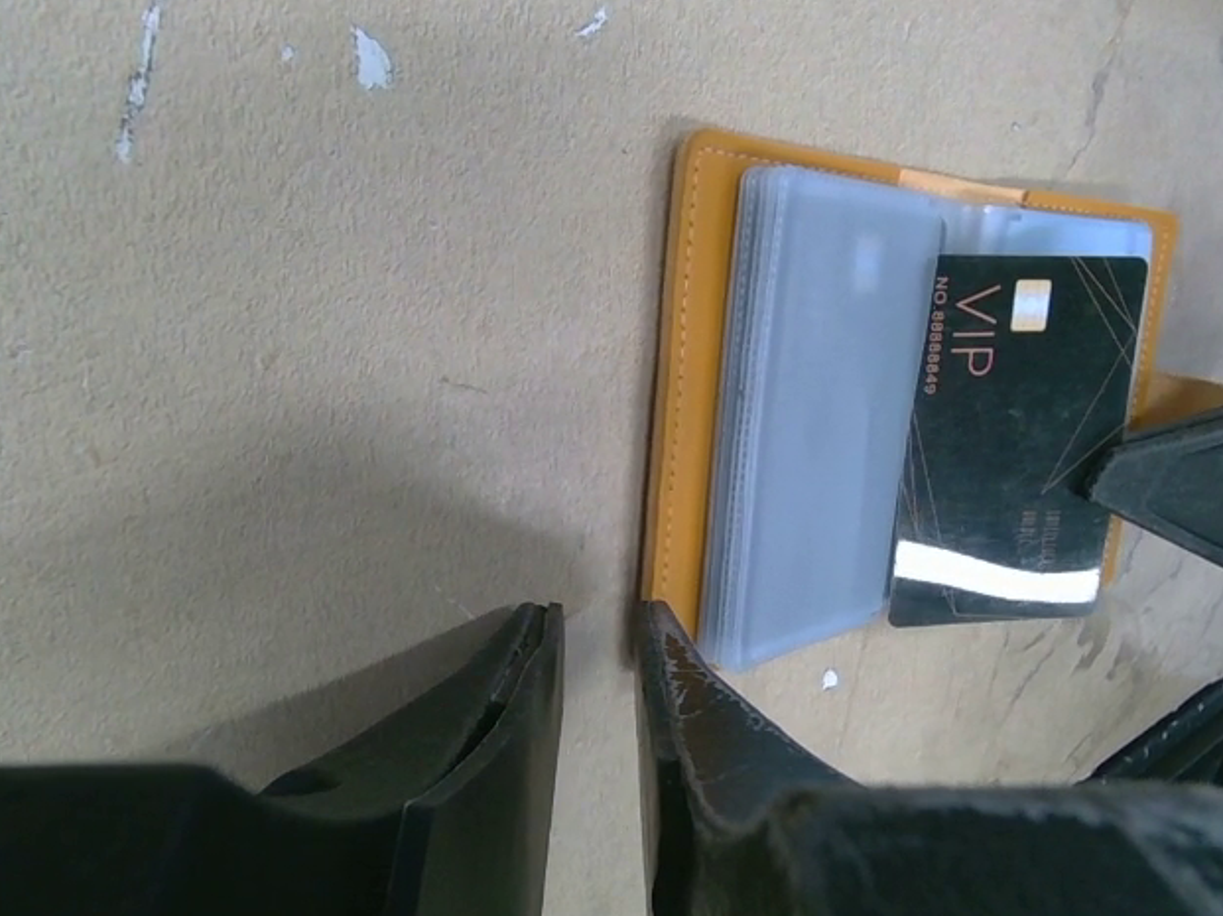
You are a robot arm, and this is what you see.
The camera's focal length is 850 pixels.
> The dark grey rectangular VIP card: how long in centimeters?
8.6
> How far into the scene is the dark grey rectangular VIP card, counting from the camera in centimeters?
18.6
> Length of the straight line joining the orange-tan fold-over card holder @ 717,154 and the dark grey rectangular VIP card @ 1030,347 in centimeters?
8.7
